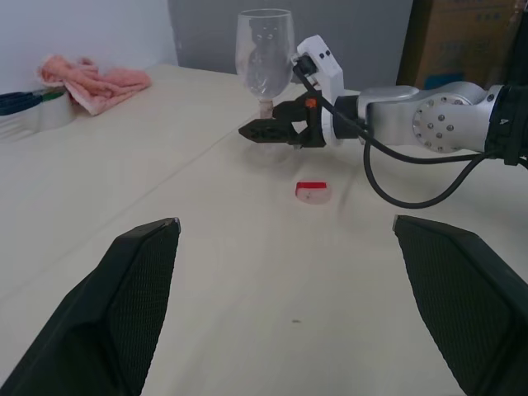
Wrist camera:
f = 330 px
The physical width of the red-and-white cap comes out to 0.026 m.
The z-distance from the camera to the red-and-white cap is 0.349 m.
